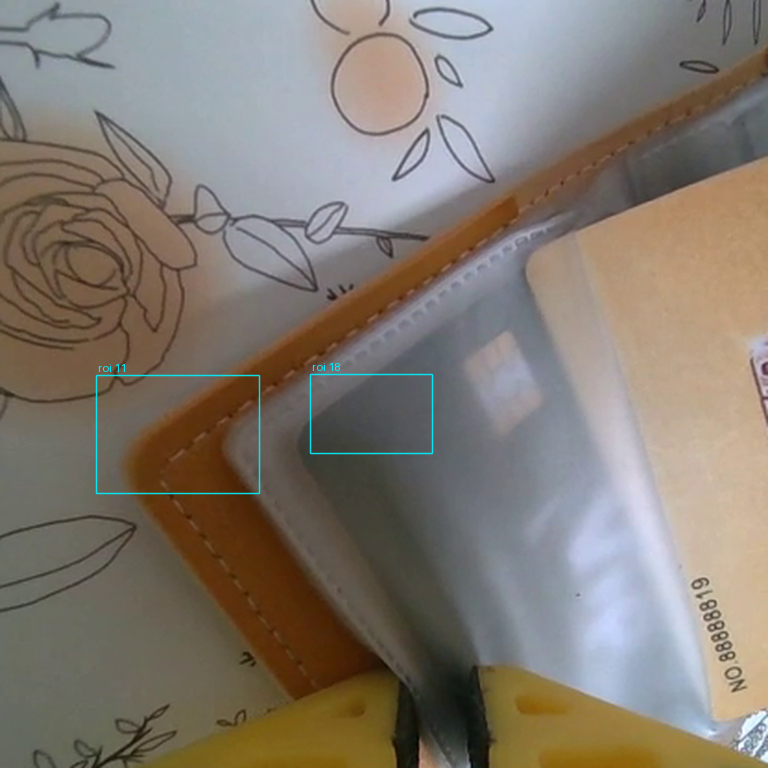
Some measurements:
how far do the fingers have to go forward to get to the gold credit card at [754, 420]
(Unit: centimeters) 1.6 centimeters
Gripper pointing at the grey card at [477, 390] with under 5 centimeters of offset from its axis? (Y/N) Y
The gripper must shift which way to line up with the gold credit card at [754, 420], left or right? right
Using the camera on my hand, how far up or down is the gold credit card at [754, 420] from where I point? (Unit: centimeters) up by 3.3 centimeters
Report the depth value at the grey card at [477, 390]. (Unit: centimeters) 8.9 centimeters
